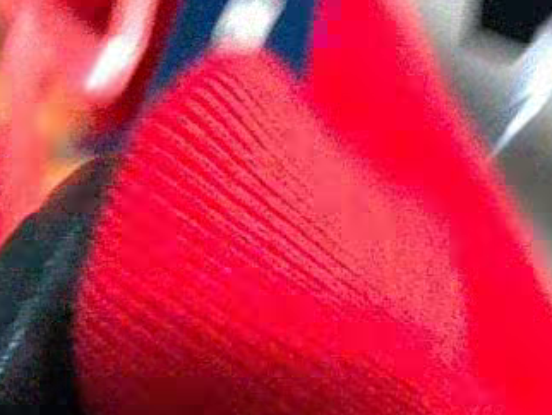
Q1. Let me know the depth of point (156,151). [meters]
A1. 0.061 meters

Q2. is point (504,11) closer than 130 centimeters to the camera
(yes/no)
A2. yes

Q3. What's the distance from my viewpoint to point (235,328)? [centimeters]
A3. 5.8 centimeters

